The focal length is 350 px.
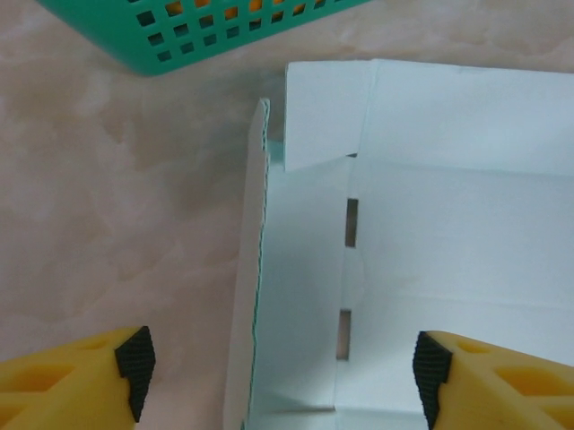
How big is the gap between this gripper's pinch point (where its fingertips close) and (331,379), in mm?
58

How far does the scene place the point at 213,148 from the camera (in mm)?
163

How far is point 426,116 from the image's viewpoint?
0.470 ft

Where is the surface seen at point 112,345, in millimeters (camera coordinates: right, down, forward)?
(-38, 29, 78)

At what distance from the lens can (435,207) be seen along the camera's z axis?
157mm

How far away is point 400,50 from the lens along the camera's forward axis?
17.6 cm

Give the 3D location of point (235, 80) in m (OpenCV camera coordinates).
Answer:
(-0.022, -0.067, 0.172)

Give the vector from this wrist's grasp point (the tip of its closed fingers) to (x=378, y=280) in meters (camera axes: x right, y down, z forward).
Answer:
(0.040, -0.008, 0.055)

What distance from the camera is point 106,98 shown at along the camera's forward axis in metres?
0.169

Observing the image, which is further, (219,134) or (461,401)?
(219,134)

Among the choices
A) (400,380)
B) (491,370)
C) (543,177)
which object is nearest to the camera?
(491,370)

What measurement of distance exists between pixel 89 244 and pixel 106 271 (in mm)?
15

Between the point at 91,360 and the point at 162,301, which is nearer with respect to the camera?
the point at 91,360

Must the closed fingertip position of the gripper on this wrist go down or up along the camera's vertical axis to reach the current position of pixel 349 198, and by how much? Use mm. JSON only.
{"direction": "up", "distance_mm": 43}

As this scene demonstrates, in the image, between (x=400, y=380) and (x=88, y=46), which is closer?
(x=400, y=380)

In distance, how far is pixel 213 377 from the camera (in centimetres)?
14.0

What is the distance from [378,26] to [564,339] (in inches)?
6.56

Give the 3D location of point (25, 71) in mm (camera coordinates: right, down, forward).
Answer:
(-127, -73, 173)

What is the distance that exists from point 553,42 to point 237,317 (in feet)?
0.674

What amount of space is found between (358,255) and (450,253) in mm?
40

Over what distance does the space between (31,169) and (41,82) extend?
0.046 meters

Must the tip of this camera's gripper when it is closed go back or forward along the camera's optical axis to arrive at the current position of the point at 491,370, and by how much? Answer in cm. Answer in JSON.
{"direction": "back", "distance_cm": 2.5}

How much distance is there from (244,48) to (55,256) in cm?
13.1

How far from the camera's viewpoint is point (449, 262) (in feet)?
0.495

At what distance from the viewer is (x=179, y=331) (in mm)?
144

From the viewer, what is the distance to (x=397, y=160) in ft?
0.529

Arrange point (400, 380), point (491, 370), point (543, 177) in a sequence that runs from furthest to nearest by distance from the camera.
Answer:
point (543, 177) → point (400, 380) → point (491, 370)
